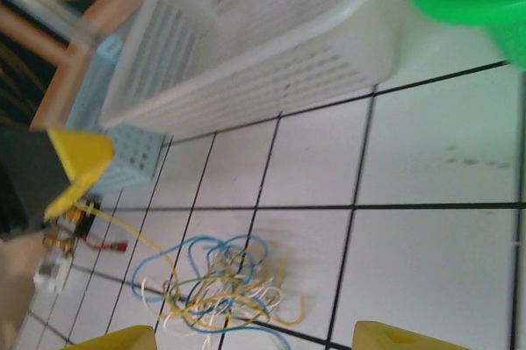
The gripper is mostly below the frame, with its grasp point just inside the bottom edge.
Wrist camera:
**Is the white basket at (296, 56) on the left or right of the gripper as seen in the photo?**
Right, that's it.

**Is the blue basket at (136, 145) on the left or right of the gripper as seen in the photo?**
Left, that's it.

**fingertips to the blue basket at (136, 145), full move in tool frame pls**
You'd move 15.1 cm to the left, 5.4 cm down and 39.7 cm forward.

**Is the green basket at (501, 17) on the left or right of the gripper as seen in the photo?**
Right, that's it.

